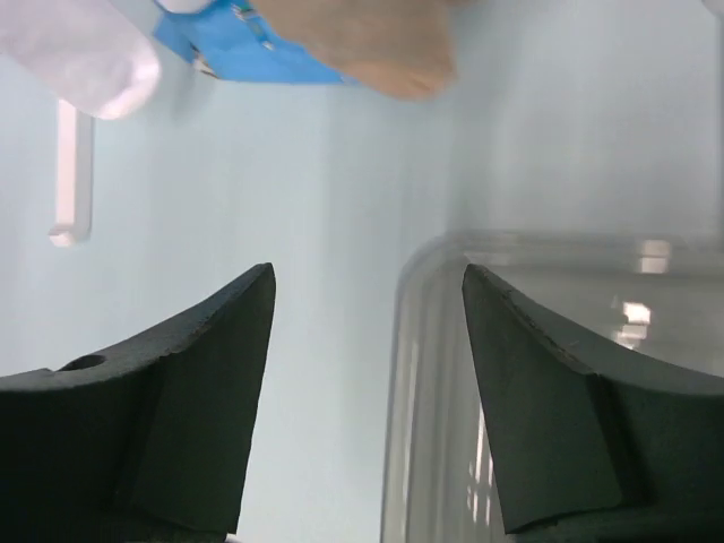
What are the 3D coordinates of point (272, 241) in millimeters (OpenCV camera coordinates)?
(-85, -29, 396)

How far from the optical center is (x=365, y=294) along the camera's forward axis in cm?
36.8

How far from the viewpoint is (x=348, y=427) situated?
373 mm

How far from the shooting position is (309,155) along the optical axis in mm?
384

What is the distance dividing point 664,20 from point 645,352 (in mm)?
227

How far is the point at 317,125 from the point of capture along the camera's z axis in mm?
382

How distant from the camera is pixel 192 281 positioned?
42.4 cm

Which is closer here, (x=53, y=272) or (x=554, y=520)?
(x=554, y=520)

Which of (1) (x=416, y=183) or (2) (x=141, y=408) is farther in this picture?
(1) (x=416, y=183)

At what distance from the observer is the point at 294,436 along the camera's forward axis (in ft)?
1.28

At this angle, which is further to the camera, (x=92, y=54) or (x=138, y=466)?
(x=92, y=54)

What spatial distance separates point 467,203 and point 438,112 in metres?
0.08

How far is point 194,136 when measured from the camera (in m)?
0.42

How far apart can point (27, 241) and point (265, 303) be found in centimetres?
51.3

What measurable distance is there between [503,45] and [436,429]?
0.30m

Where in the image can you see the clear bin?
(417,283)

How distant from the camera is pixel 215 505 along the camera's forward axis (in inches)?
3.88

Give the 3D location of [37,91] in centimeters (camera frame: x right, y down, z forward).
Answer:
(-36.7, -20.4, 48.7)
